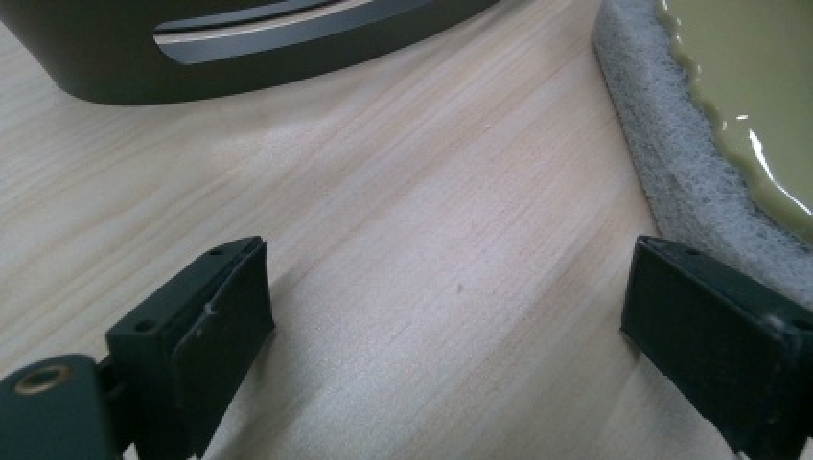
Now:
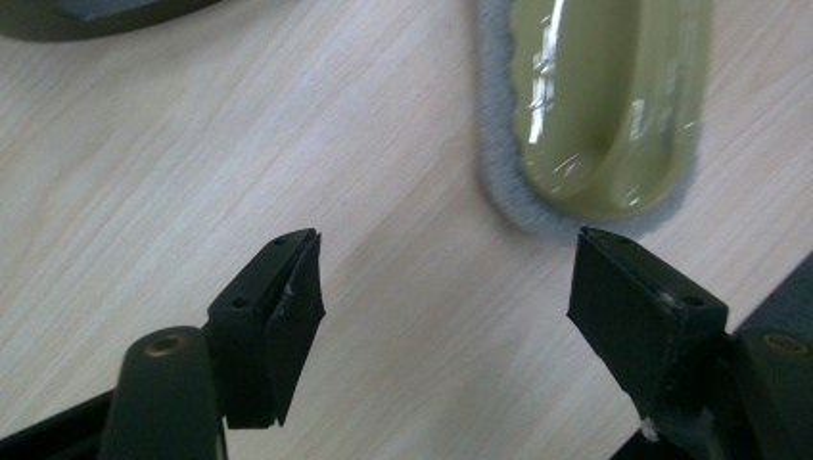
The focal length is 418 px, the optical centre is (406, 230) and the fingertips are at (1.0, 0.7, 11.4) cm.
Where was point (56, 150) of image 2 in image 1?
[79, 206]
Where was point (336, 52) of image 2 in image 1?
[447, 116]
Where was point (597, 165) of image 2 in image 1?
out of view
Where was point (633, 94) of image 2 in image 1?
out of view
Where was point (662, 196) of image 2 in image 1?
out of view
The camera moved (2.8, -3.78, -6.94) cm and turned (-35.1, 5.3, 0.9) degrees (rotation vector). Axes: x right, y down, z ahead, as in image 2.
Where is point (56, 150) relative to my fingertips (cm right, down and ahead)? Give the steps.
Match in image 1: (79, 206)
Lens distortion: small
Without the rotation = (79, 206) rotated by (35.1, -5.3, -0.9) degrees = (-101, -112)
Shift in y = -112 - 150 = -262 px
Pixels from centre = -112 - 230 = -342 px
Depth = (focal length * move down - pixels from centre * move ahead) / shift = (418 * (-3.78) - (-342) * (-6.94)) / (-262) = (-1580.04 - 2373.48) / (-262) = -3953.52 / (-262) = 15.1 cm
Right of the camera ~ -12.8 cm
Down from the camera ~ -2.9 cm
Offset = (right, down, depth) - fingertips = (-12.8, -2.9, 15.1) - (1.0, 0.7, 11.4) = (-13.8, -3.6, 3.7) cm
Between the fingers? no
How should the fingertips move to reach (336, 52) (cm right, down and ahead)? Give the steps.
Match in image 1: (447, 116)
Lens distortion: small
Without the rotation = (447, 116) rotated by (35.1, -5.3, -0.9) degrees = (412, -273)
Shift in y = -273 - 52 = -325 px
Pixels from centre = -273 - 230 = -503 px
Depth = (focal length * move down - pixels from centre * move ahead) / shift = (418 * (-3.78) - (-503) * (-6.94)) / (-325) = (-1580.04 - 3490.82) / (-325) = -5070.86 / (-325) = 15.6 cm
Right of the camera = (x - centre x) * depth / focal length = (336 - 406) * 15.6 / 418 = -2.6 cm
Down from the camera = (y - centre y) * depth / focal length = (52 - 230) * 15.6 / 418 = -6.6 cm
Offset = (right, down, depth) - fingertips = (-2.6, -6.6, 15.6) - (1.0, 0.7, 11.4) = (-3.6, -7.3, 4.2) cm
Between the fingers? no
